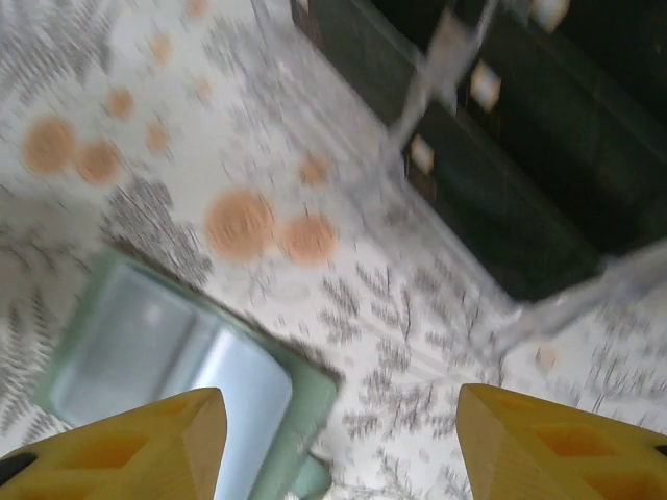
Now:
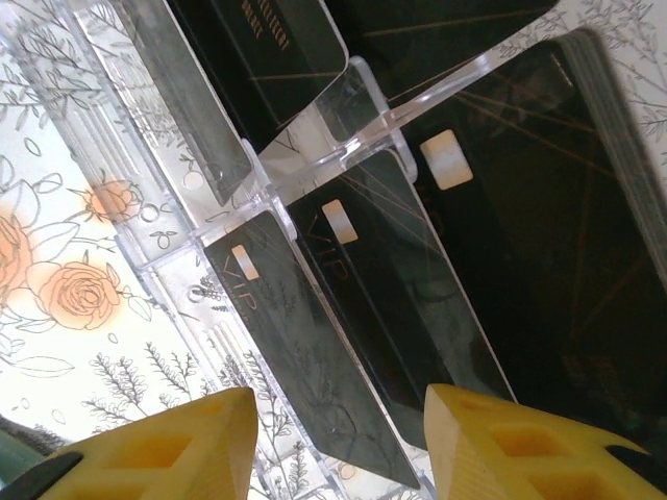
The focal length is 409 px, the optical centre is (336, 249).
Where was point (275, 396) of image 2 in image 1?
[465, 291]
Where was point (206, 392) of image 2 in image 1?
[406, 296]
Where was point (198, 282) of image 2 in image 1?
[386, 212]
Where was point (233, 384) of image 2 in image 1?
[426, 288]
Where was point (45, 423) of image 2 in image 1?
[295, 332]
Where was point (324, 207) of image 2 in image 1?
[471, 82]
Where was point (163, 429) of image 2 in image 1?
on the gripper
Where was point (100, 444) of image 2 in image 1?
on the gripper
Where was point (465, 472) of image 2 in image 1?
on the gripper
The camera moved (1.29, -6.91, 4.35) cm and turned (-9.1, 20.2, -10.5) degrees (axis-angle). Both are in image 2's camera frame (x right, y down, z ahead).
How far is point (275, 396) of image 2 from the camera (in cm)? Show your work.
In image 1: (465, 291)
Lens distortion: small
Without the rotation = (465, 291) rotated by (9.1, -20.2, 10.5) degrees = (314, 234)
Parallax in y = 234 − 396 = -162 px
Pixels from centre = 234 − 249 = -15 px
Depth = (focal length × move down − pixels from centre × move ahead) ÷ parallax = (409 × (-6.91) − (-15) × 4.35) ÷ (-162) = (-2826.19 − (-65.25)) ÷ (-162) = -2760.94 ÷ (-162) = 17.0 cm
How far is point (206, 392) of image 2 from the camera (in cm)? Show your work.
In image 1: (406, 296)
Lens distortion: small
Without the rotation = (406, 296) rotated by (9.1, -20.2, 10.5) degrees = (257, 229)
Parallax in y = 229 − 392 = -163 px
Pixels from centre = 229 − 249 = -20 px
Depth = (focal length × move down − pixels from centre × move ahead) ÷ parallax = (409 × (-6.91) − (-20) × 4.35) ÷ (-163) = (-2826.19 − (-87)) ÷ (-163) = -2739.19 ÷ (-163) = 16.8 cm
